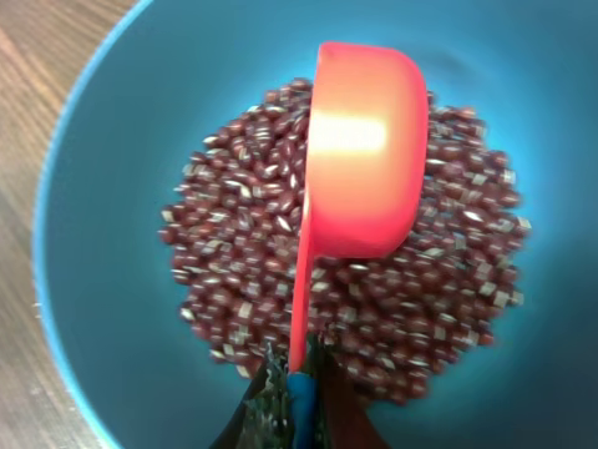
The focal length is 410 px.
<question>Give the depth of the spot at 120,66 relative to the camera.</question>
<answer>Roughly 133 millimeters</answer>
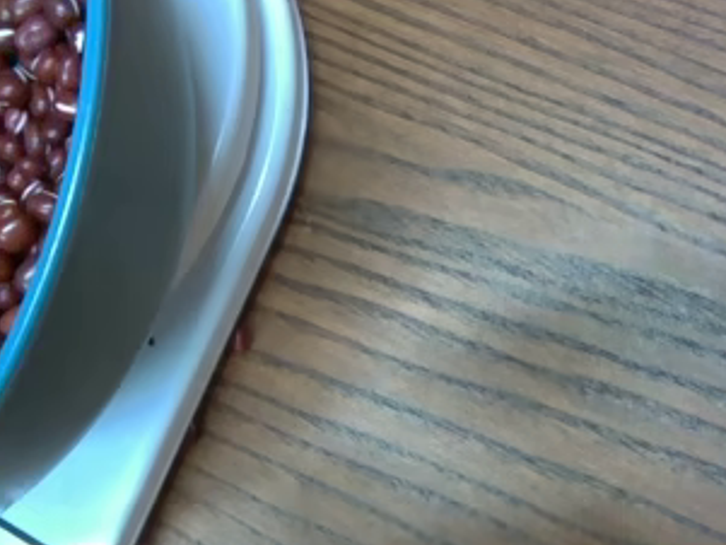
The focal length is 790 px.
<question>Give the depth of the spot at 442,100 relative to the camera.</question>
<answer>Roughly 189 millimeters</answer>
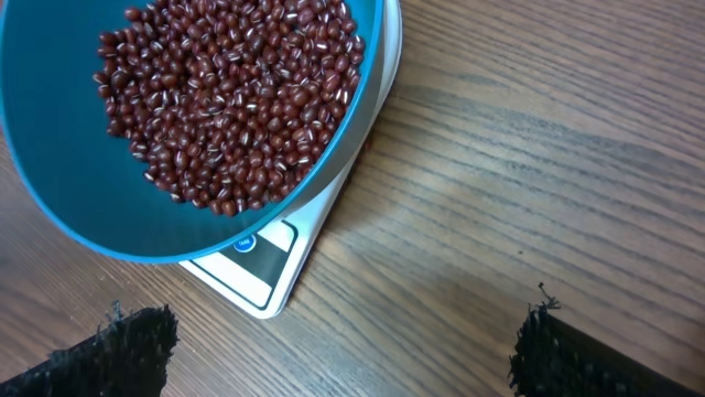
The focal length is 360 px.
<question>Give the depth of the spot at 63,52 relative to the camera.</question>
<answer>Roughly 171 millimeters</answer>
